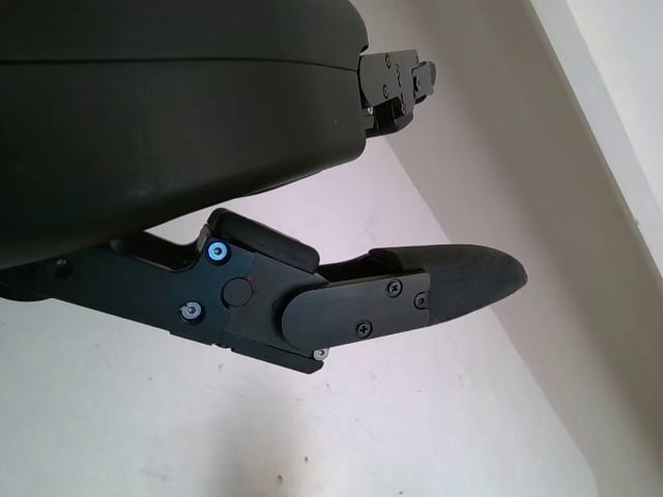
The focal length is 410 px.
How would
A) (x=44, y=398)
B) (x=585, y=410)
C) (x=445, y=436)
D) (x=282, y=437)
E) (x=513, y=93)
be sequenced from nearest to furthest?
1. (x=44, y=398)
2. (x=282, y=437)
3. (x=445, y=436)
4. (x=513, y=93)
5. (x=585, y=410)

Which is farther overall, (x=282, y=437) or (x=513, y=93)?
(x=513, y=93)

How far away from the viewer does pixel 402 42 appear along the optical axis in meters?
0.52

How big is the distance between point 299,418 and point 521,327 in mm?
515

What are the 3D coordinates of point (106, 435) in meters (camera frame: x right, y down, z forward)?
(-0.092, 0.078, 0.165)

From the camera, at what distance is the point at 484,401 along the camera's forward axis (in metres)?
0.47

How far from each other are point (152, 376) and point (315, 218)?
0.640 ft

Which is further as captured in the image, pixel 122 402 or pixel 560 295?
pixel 560 295

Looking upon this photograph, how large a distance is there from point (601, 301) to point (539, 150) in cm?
26.2

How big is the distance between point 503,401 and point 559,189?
28.9 centimetres

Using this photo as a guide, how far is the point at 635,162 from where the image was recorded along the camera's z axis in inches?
18.63

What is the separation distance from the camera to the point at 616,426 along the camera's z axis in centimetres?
71.4

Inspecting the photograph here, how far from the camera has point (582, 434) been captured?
70.9 centimetres

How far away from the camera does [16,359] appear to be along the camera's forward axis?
0.15 m

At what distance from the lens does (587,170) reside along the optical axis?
1.692 ft

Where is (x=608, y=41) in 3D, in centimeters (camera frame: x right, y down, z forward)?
(30.5, -22.3, 44.2)

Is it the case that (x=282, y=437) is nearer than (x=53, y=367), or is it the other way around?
(x=53, y=367)

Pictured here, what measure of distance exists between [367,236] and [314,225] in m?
0.08

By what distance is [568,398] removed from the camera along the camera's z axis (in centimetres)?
69.1

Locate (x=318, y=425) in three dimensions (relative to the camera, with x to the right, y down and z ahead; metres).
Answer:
(-0.008, 0.116, 0.260)

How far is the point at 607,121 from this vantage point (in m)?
0.47

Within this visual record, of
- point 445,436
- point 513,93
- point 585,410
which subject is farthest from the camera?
point 585,410

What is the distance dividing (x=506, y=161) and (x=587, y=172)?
0.327 feet
